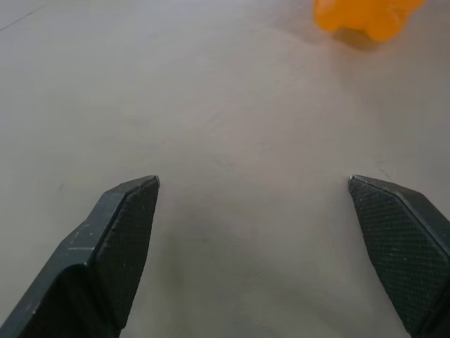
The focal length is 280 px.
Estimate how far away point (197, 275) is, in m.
0.093
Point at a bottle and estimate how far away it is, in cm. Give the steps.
Position in the image: (361, 15)
Edge pixels: (315, 21), (405, 21)
Size in pixels = 405 - 315 = 90 px
Actual size: about 3.6 cm
Distance from the camera = focal length * actual size / size in pixels = 280 * 3.6 / 90 = 11.2 cm
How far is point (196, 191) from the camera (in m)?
0.108
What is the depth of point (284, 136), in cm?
11.6
